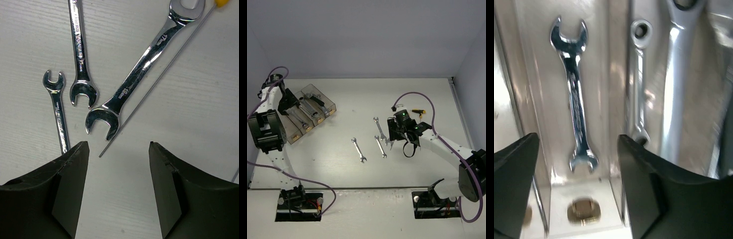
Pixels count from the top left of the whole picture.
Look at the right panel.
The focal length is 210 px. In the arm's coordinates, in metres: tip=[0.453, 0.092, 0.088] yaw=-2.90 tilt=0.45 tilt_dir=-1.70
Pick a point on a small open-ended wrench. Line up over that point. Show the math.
Small open-ended wrench: at (573, 92)
Going straight down, the gripper lands at: (569, 102)
Error right in the picture ≈ 0.006 m
Error up in the picture ≈ 0.010 m
Picture right, in the arm's axes = (cos(yaw), sin(yaw)) = (cos(-2.90), sin(-2.90)) = (-0.971, -0.239)
Picture up, in the arm's axes = (-sin(yaw), cos(yaw)) = (0.239, -0.971)
Move = error right × picture right + error up × picture up = 0.006 × (-0.971, -0.239) + 0.010 × (0.239, -0.971) = (-0.003, -0.011) m
Goal = tip + move = (0.453, 0.092) + (-0.003, -0.011) = (0.450, 0.081) m
Length of the move = √((-0.003)² + (-0.011)²) = 0.011 m
Already lined up (within 0.02 m)? 0.011 < 0.02, so yes
